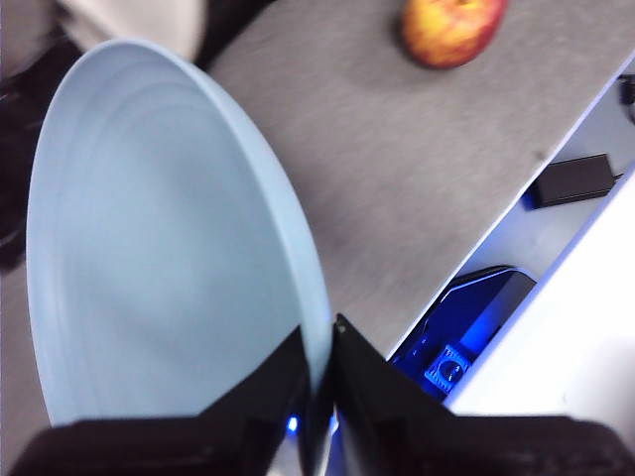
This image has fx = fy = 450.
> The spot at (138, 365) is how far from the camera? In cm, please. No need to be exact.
Around 20 centimetres
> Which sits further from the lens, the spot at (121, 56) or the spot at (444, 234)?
The spot at (444, 234)
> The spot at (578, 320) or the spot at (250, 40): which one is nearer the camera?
The spot at (578, 320)
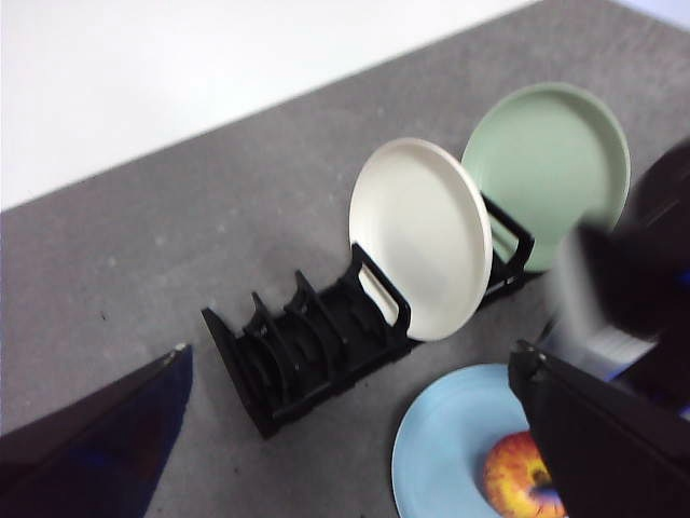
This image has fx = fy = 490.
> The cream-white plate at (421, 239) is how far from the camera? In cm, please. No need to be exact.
Around 50 centimetres
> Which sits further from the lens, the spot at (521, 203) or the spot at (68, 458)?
The spot at (521, 203)
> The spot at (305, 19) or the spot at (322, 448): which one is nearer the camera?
The spot at (322, 448)
